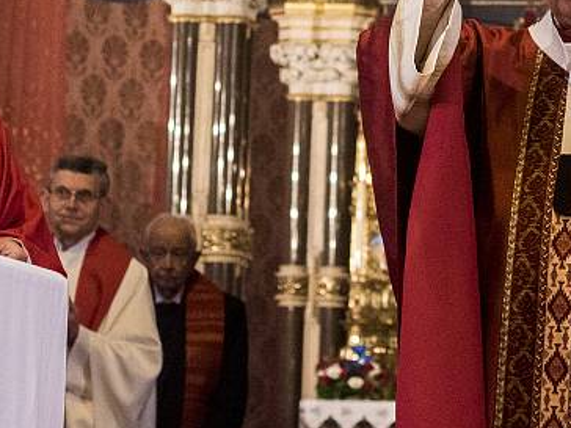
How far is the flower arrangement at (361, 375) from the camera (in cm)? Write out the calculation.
Edge pixels: (317, 372), (394, 372)
True size ≈ 36.8 cm
Size in the image = 394 - 317 = 77 px
Focal length ≈ 2250 px
Distance = focal length · true size / size in the image = 2250 · 36.8 / 77 = 1075.3 cm
